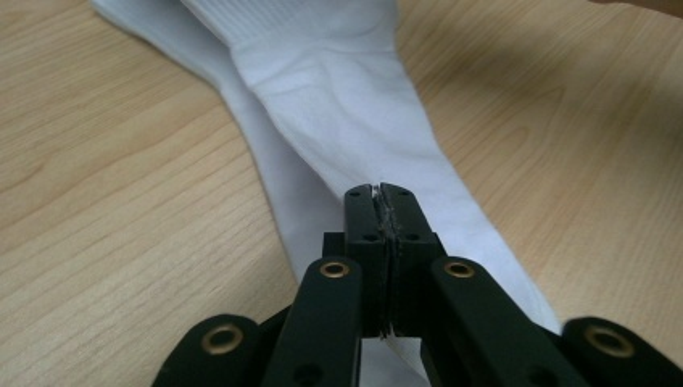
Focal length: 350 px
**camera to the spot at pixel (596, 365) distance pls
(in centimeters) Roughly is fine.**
5

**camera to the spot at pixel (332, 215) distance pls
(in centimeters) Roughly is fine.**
14

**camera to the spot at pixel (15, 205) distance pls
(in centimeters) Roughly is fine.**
13

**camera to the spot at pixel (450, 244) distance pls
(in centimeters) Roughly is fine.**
14

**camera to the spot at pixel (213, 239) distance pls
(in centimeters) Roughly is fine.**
13

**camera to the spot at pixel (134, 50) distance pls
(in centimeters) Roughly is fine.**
18

